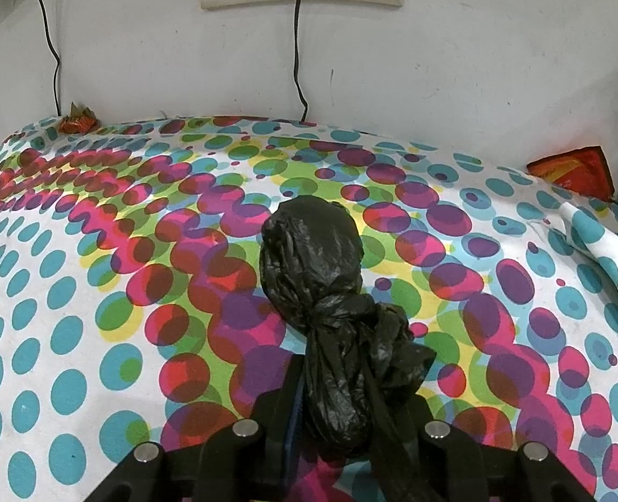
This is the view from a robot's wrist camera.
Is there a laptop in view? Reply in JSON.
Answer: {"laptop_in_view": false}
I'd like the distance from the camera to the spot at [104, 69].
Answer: 28.8 cm
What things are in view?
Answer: A knotted black plastic bag, a polka-dot sheet, two reddish-orange packets, dark cables on a pale wall and part of a black gripper are in view.
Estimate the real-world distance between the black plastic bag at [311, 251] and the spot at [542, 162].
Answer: 24.0 cm
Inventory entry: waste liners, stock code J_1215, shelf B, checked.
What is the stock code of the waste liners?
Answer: The stock code of the waste liners is J_1215.
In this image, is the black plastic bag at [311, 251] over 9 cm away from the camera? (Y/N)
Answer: Y
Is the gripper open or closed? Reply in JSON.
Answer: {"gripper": "open"}
